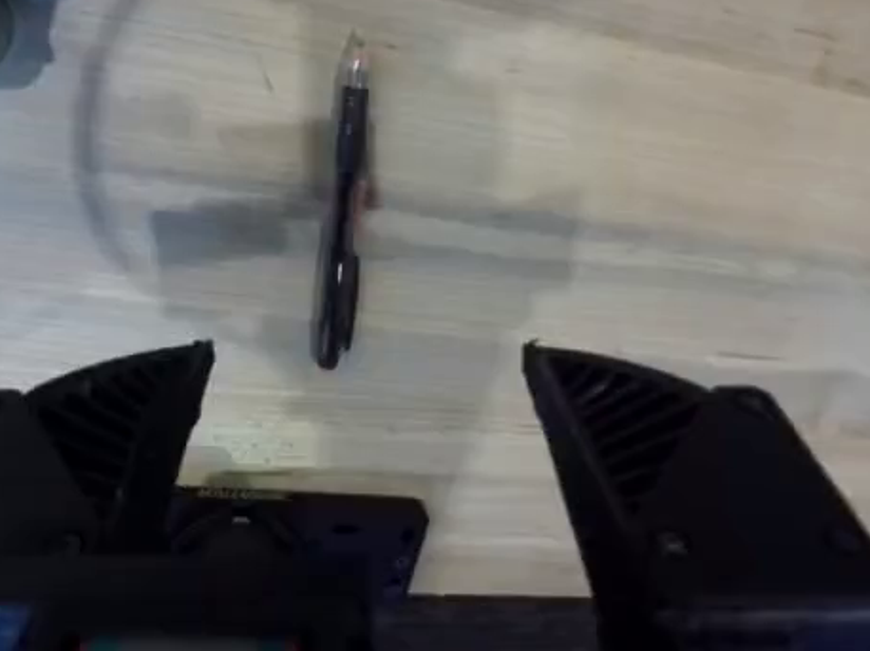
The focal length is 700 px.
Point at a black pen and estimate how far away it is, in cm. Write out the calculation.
Location: (339, 270)
Endpoints: (329, 369), (360, 38)
Size in the image = sqrt((360 - 329)**2 + (369 - 38)**2) = 332 px
Physical size ~ 14.4 cm
Distance from the camera = focal length * physical size / size in the image = 700 * 14.4 / 332 = 30.4 cm
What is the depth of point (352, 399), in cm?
34.4
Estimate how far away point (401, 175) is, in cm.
30.2
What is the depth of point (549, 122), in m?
0.304
